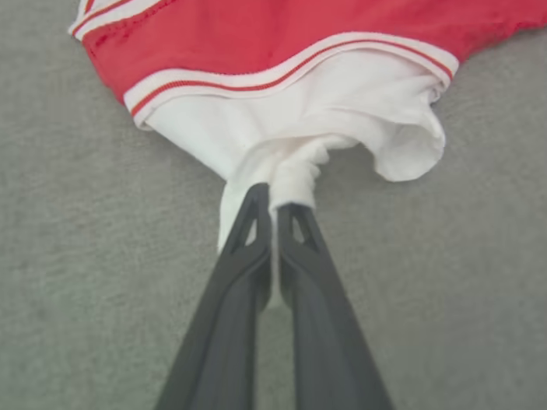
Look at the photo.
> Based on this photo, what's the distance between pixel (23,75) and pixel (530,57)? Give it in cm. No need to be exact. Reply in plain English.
A string stretched from pixel (23,75) to pixel (530,57) would measure 28 cm.
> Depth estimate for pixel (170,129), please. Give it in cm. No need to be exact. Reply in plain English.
From the look of it, pixel (170,129) is 16 cm from the camera.
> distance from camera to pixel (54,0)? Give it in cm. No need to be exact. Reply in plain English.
Along the camera's viewing axis, pixel (54,0) is 22 cm out.
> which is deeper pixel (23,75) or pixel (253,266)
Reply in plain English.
Comparing pixel (253,266) and pixel (23,75), the more distant object is pixel (23,75).
